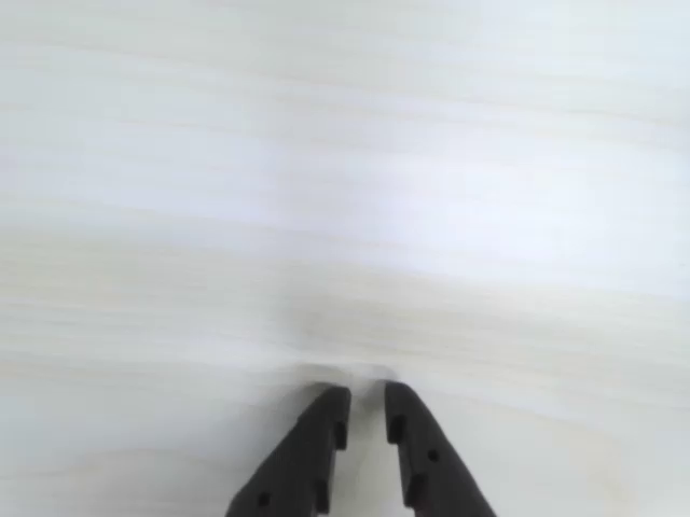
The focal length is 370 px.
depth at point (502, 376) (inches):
5
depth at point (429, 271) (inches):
5
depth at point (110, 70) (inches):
5
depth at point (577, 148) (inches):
5
